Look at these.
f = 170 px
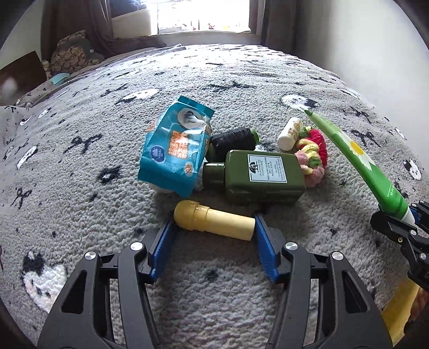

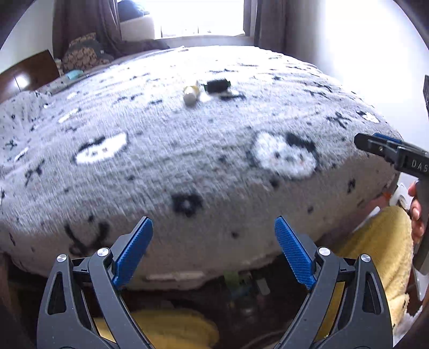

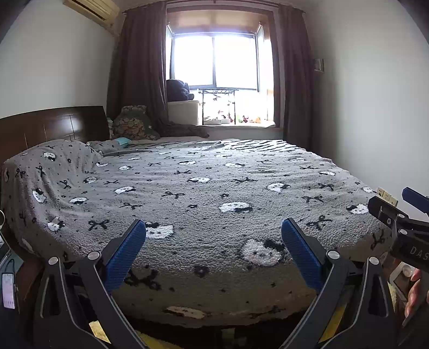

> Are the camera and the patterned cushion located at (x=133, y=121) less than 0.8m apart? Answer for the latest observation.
no
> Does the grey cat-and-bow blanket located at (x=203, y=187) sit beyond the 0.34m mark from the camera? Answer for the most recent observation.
yes
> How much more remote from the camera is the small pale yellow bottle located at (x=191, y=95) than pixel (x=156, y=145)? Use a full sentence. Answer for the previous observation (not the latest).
Depth-wise, the small pale yellow bottle located at (x=191, y=95) exceeds pixel (x=156, y=145) by 0.072m.
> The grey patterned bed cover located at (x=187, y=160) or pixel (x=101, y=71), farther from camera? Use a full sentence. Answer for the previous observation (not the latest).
Comparing pixel (x=101, y=71) and the grey patterned bed cover located at (x=187, y=160), the more distant object is pixel (x=101, y=71).
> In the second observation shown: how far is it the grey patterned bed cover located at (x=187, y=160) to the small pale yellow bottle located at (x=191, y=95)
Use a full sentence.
The segment joining the grey patterned bed cover located at (x=187, y=160) and the small pale yellow bottle located at (x=191, y=95) has a length of 0.152m.
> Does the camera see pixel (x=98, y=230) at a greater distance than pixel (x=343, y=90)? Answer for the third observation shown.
no
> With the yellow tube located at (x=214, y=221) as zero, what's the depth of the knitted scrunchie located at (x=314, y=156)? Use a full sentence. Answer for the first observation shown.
From the viewpoint, the knitted scrunchie located at (x=314, y=156) is farther than the yellow tube located at (x=214, y=221) by approximately 0.038m.
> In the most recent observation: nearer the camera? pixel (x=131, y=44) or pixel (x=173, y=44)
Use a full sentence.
Of pixel (x=131, y=44) and pixel (x=173, y=44), the one in front from the camera's view is pixel (x=131, y=44).
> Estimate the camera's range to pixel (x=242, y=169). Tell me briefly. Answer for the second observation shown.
From the lens, pixel (x=242, y=169) is about 0.170m away.
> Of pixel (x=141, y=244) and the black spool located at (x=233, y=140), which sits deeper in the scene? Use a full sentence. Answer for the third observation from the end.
Between the black spool located at (x=233, y=140) and pixel (x=141, y=244), the one that lies farther from the camera is the black spool located at (x=233, y=140).
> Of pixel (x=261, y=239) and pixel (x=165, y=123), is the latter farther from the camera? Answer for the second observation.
yes
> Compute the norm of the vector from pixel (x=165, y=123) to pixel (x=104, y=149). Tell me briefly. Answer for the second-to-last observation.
The 3D distance between pixel (x=165, y=123) and pixel (x=104, y=149) comes to 0.096m.
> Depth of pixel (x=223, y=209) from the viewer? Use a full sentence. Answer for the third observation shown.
Relative to the camera, pixel (x=223, y=209) sits at a depth of 0.465m.
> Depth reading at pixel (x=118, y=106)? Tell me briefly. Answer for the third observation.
The camera is separated from pixel (x=118, y=106) by 1.660m.
